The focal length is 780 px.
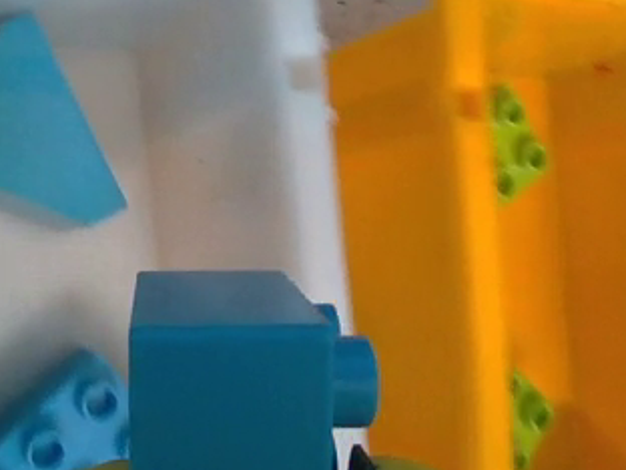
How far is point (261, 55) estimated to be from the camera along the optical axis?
0.146 m

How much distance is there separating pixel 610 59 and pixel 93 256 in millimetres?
171

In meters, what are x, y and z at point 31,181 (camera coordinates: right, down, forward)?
(-0.060, -0.011, 0.162)

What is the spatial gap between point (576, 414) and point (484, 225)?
5.57 inches

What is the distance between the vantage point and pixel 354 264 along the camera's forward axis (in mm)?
210

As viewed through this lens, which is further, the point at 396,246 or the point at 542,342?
the point at 542,342

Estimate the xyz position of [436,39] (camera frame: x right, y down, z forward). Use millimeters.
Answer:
(26, -42, 169)

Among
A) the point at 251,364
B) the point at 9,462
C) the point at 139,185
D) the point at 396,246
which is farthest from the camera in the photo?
the point at 139,185

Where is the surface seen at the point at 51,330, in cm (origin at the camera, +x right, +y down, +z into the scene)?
(-6.8, 2.5, 19.6)

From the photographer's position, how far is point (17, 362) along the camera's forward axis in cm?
19.2

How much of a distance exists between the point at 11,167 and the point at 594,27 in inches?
6.04

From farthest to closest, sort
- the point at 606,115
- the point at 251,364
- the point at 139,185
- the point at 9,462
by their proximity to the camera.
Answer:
the point at 606,115 → the point at 139,185 → the point at 9,462 → the point at 251,364

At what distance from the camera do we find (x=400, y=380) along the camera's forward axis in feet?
0.629

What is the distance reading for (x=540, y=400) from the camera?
248 mm

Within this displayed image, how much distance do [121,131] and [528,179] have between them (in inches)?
5.01

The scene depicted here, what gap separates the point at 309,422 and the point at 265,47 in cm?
9.4

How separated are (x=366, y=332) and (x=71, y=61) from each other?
0.104 m

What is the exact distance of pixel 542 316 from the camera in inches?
10.90

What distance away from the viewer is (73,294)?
19.9 centimetres

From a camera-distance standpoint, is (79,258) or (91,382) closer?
(91,382)

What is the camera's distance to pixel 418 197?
0.586ft

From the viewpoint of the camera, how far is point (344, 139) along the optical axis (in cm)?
20.9

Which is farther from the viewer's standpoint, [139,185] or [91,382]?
[139,185]
